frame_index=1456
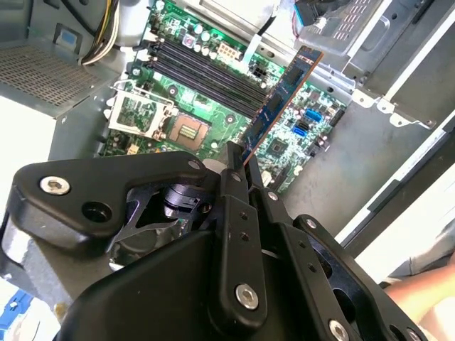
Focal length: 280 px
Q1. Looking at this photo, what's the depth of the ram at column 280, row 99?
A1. The scene depth at the ram at column 280, row 99 is 14.2 cm.

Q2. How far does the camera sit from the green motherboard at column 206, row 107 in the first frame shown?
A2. The green motherboard at column 206, row 107 in the first frame shown sits 33.2 cm from the camera.

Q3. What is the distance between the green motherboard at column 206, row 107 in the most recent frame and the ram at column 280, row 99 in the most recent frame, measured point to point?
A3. The estimated distance from the ram at column 280, row 99 in the most recent frame to the green motherboard at column 206, row 107 in the most recent frame is 20.0 cm.

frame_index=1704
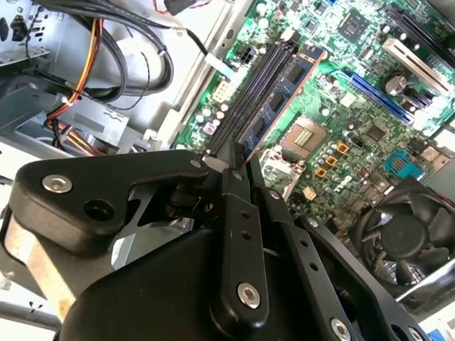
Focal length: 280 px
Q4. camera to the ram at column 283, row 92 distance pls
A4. Judging by eye, the ram at column 283, row 92 is 14.5 cm from the camera.

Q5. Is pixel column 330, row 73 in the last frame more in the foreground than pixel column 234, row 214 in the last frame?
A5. nope

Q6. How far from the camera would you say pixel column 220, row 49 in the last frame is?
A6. From the lens, pixel column 220, row 49 in the last frame is about 27.1 cm away.

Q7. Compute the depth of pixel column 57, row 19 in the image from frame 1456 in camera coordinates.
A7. The distance from the camera to pixel column 57, row 19 in the image from frame 1456 is 29.0 cm.

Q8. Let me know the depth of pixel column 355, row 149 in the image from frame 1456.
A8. The depth of pixel column 355, row 149 in the image from frame 1456 is 30.0 cm.

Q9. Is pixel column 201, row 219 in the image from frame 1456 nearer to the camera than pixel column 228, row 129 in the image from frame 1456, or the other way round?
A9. Out of pixel column 228, row 129 in the image from frame 1456 and pixel column 201, row 219 in the image from frame 1456, closest to the camera is pixel column 201, row 219 in the image from frame 1456.

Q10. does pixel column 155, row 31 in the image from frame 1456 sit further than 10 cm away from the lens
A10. yep

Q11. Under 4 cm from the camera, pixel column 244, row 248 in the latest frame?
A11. nope

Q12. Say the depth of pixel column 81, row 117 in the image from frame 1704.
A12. Pixel column 81, row 117 in the image from frame 1704 is at a depth of 24.6 cm.

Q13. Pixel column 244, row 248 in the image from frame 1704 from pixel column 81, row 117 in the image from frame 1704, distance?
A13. The distance separating pixel column 244, row 248 in the image from frame 1704 and pixel column 81, row 117 in the image from frame 1704 is roughly 22.6 cm.

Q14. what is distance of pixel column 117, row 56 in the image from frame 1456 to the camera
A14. The camera sees pixel column 117, row 56 in the image from frame 1456 at a depth of 30.9 cm.

